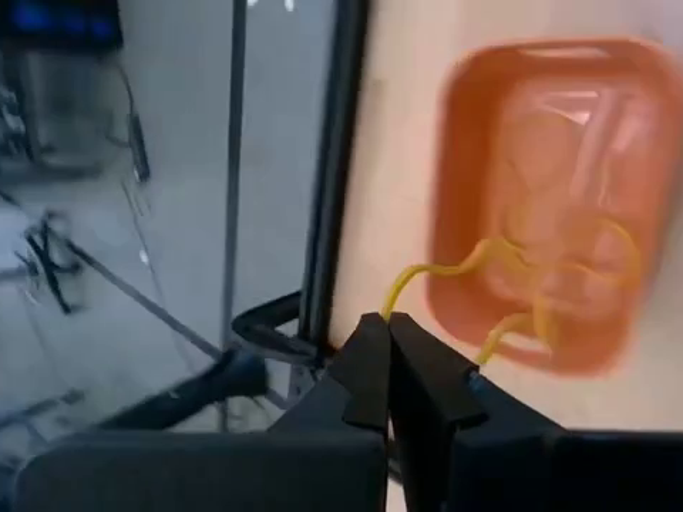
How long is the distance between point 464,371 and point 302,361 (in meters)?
0.33

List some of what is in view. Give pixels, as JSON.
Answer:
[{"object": "yellow rubber band", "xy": [501, 278]}]

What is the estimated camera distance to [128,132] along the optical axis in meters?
2.21

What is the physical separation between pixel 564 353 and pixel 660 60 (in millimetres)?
139

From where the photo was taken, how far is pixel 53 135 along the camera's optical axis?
2.65 meters

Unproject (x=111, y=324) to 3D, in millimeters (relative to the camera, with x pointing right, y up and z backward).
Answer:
(-1450, -436, -2914)

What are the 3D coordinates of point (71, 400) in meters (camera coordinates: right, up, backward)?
(-2.005, -1.075, -3.420)

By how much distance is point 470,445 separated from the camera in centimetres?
5.5

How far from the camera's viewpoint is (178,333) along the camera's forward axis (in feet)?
7.77

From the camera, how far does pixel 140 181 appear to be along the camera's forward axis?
2.26m

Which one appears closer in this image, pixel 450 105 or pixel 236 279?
pixel 450 105

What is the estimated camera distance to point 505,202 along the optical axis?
276 mm

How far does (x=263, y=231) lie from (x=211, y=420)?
107.5cm

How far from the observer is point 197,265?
2107 millimetres

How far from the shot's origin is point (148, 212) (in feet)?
7.46

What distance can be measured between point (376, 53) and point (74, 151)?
9.101ft

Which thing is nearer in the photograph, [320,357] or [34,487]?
[34,487]

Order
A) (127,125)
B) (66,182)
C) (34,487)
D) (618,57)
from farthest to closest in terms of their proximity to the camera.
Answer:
(66,182)
(127,125)
(618,57)
(34,487)
